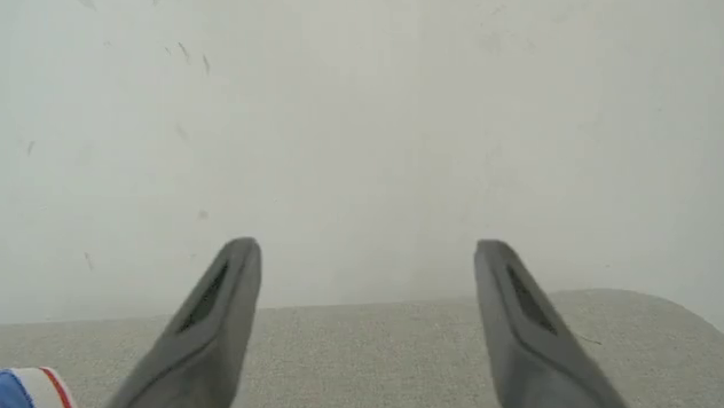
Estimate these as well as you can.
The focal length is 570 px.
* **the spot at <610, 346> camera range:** 17 inches
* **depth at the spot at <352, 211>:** 23 inches
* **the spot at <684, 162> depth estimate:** 23 inches
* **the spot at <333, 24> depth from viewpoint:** 21 inches
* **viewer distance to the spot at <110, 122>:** 21 inches
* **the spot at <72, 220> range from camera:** 23 inches
